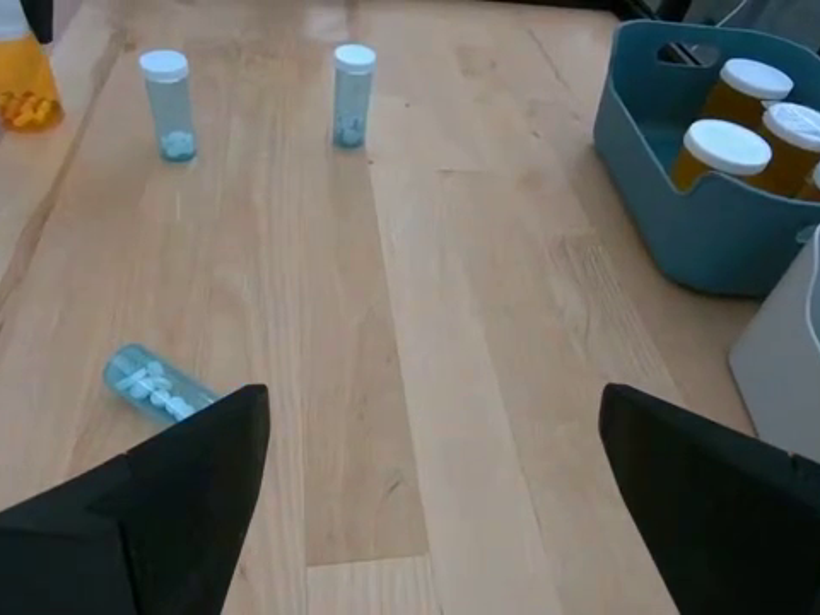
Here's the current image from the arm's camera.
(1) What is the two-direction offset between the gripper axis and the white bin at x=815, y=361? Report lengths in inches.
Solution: 6.7 in to the right, 1.7 in down.
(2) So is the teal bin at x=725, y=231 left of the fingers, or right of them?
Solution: Right.
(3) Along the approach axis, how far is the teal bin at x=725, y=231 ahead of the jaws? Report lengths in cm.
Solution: 18.3 cm.
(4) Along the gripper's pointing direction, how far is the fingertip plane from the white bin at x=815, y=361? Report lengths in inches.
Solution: 4.4 in.
